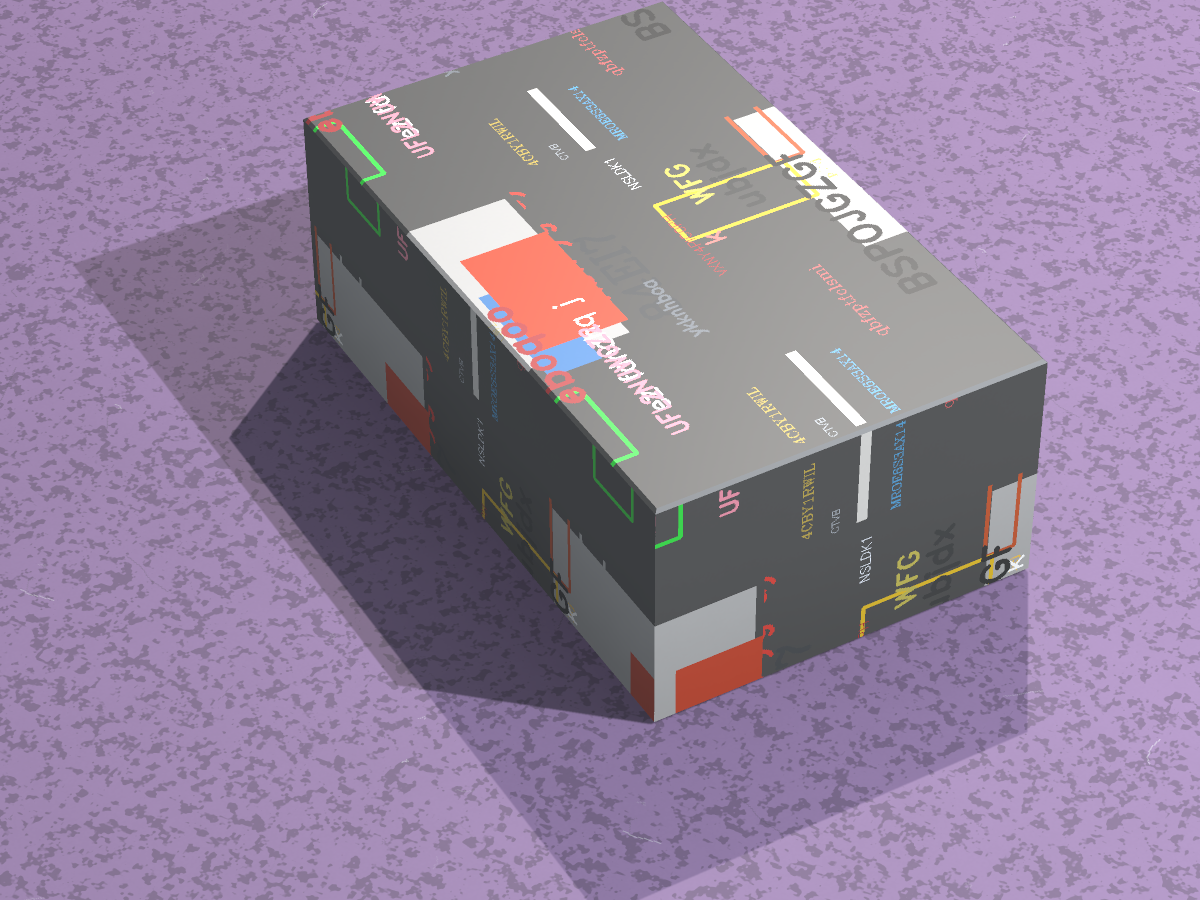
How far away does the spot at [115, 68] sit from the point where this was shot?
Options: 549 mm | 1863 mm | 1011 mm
1011 mm
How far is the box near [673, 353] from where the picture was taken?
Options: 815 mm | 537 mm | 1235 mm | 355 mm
815 mm
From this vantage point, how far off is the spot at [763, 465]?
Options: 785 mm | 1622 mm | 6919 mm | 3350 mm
785 mm
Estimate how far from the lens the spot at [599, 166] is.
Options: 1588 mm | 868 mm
868 mm
